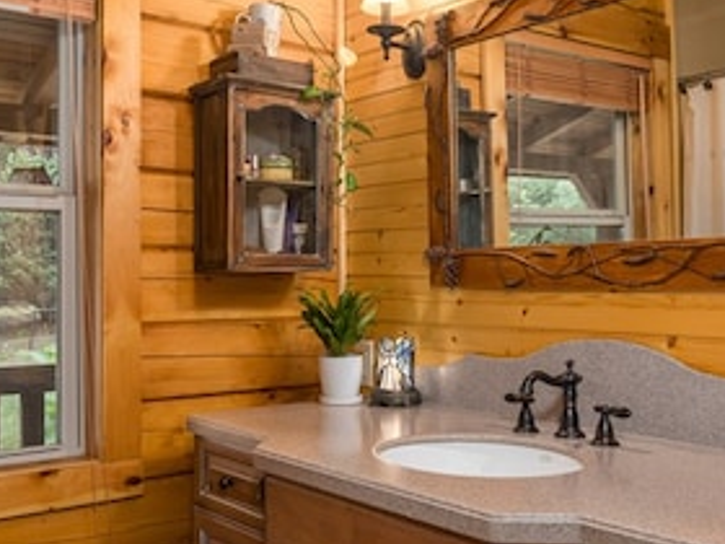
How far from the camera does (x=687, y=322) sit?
5.94 feet

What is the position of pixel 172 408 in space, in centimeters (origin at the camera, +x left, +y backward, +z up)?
(50, -247, -37)

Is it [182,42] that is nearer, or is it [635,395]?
[635,395]

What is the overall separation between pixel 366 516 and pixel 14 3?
60.7 inches

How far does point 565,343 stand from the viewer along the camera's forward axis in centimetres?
202

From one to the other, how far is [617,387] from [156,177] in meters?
1.33

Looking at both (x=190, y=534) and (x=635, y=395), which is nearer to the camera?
(x=635, y=395)

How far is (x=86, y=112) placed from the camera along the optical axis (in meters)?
2.41

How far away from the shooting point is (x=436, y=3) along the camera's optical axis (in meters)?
2.47

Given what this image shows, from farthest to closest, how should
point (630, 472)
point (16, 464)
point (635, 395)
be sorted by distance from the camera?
point (16, 464)
point (635, 395)
point (630, 472)

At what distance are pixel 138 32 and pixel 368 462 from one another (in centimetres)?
136

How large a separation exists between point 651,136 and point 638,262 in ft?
0.88

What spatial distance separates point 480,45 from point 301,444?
1106 millimetres

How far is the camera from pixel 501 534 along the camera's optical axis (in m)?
1.27

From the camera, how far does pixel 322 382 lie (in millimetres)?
2467

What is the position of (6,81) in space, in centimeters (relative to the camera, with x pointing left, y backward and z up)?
(89, -237, 48)

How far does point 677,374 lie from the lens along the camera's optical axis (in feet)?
5.90

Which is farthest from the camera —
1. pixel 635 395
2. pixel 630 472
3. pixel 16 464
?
pixel 16 464

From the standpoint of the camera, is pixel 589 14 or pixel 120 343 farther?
pixel 120 343

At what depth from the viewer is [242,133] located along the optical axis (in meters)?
2.38

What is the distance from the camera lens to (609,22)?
77.2 inches

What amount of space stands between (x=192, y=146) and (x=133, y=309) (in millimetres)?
478

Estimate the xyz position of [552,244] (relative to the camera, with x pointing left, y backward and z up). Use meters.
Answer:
(-0.45, -2.09, 0.06)
